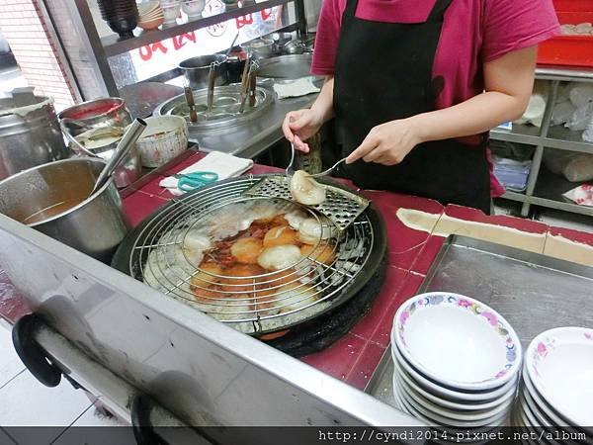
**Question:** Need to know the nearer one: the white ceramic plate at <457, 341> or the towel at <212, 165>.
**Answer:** The white ceramic plate is in front.

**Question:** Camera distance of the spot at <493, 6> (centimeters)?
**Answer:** Depth: 89 centimeters.

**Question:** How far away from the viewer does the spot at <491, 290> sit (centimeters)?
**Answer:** Looks like 82 centimeters.

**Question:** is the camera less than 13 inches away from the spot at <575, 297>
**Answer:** No

